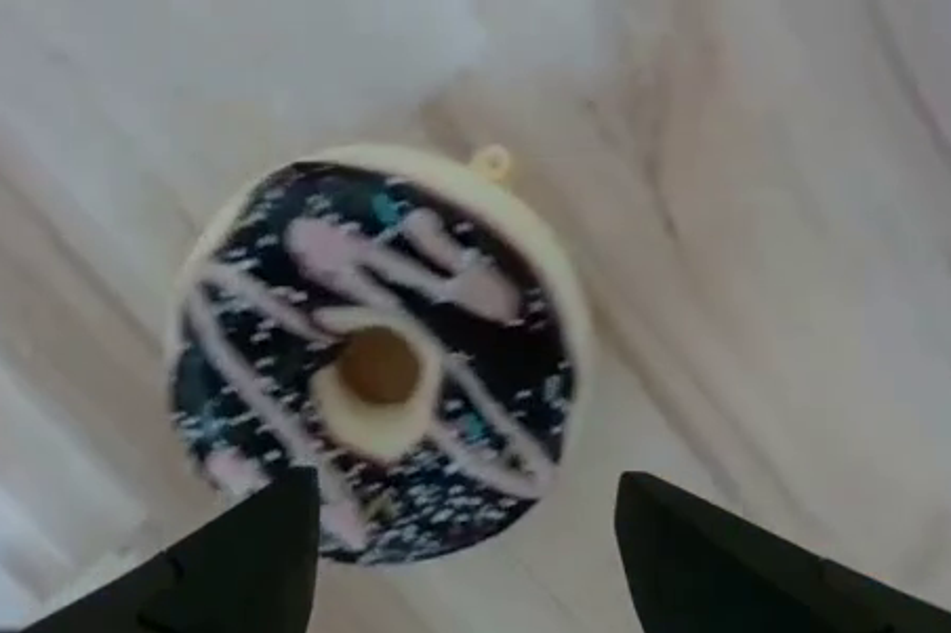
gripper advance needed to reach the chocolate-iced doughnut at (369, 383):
2.6 centimeters
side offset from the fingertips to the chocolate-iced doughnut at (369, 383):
1.8 centimeters to the left
